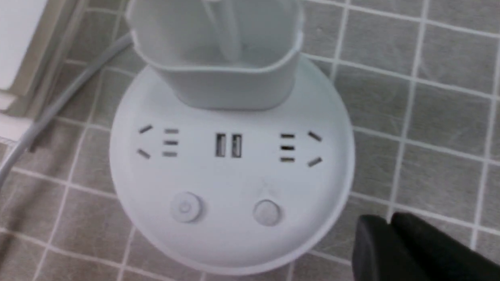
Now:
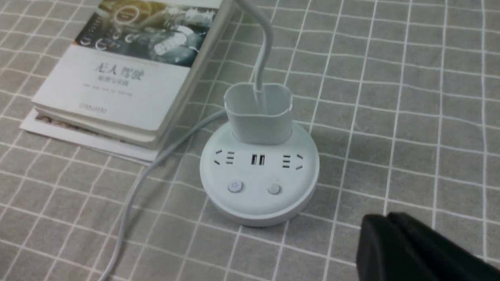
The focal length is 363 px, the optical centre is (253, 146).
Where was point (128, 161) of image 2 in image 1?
out of view
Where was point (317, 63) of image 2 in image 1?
out of view
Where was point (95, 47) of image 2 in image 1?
out of view
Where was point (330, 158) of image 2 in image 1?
[373, 138]
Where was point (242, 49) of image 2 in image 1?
out of view
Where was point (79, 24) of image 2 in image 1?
out of view
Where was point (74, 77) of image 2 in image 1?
out of view
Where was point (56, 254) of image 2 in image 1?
out of view
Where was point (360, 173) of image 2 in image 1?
[430, 173]
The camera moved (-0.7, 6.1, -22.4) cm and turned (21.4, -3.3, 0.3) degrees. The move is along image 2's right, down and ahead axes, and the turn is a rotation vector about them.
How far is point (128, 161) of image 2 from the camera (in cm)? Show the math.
Same point in image 1: out of view, so can't triangulate
Depth ≈ 45.3 cm
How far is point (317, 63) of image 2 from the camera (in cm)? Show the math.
Same point in image 1: out of view, so can't triangulate
Depth ≈ 49.5 cm
